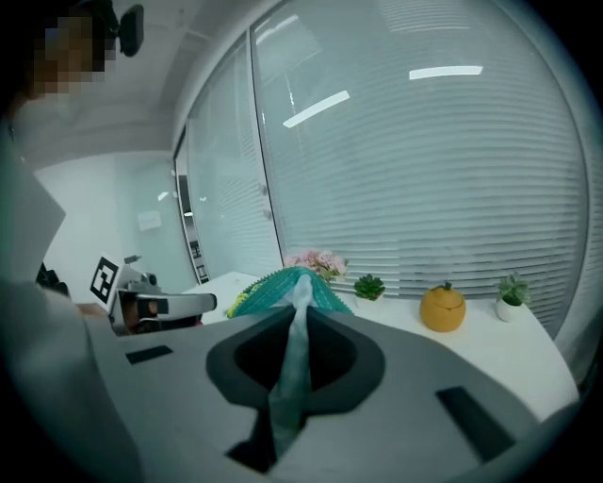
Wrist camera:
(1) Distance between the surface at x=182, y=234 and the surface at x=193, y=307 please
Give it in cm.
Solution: ~226.6 cm
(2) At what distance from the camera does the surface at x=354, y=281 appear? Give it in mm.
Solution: ~397 mm
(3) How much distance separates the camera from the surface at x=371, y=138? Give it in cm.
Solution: ~29.3 cm
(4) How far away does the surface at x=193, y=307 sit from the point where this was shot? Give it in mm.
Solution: ~148 mm
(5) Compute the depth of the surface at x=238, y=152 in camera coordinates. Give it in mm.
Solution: ~587 mm
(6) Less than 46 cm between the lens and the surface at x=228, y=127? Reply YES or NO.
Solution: NO
